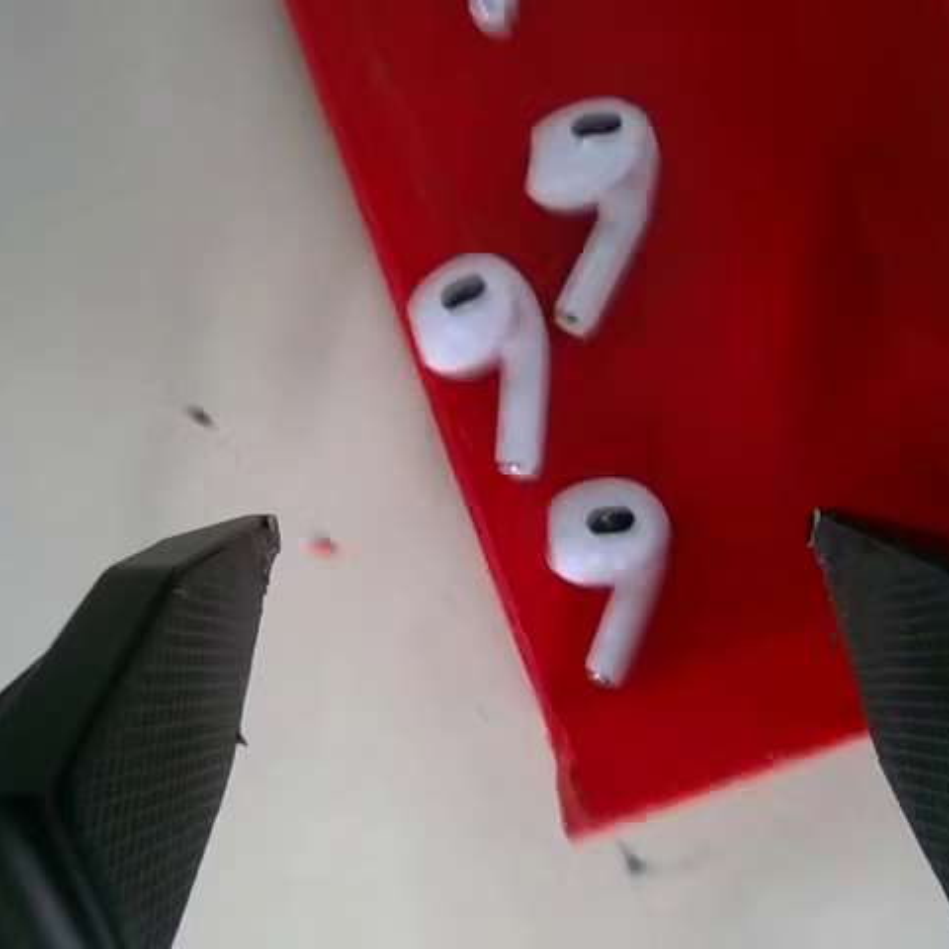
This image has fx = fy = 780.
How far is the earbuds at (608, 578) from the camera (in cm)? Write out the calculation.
True size ≈ 3.4 cm
Opposite edges: (608, 479), (608, 687)
Size in pixels = 687 - 479 = 208 px
Distance = focal length * true size / size in pixels = 780 * 3.4 / 208 = 12.8 cm
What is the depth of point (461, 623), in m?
0.143
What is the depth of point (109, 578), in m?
0.073
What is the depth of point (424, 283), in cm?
12.8
